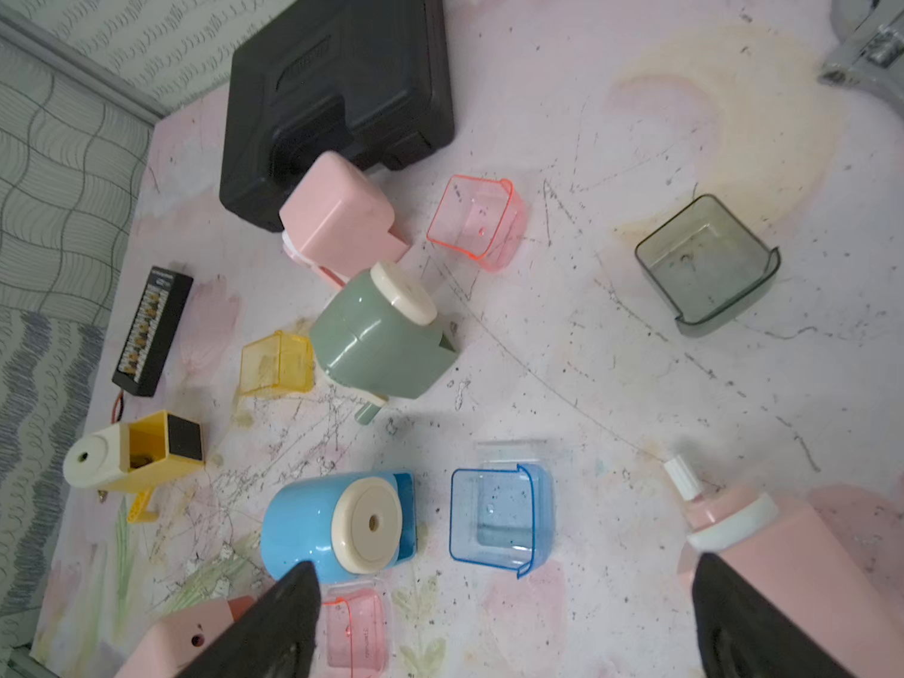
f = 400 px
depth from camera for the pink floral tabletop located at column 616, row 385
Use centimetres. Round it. 25
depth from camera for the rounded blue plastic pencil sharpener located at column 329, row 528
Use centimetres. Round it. 22
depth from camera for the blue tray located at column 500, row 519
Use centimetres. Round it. 26
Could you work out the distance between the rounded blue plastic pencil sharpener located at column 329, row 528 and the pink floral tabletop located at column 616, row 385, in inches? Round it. 7
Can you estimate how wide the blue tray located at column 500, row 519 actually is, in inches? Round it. 3
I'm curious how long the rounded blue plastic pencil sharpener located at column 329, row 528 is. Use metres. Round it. 0.10
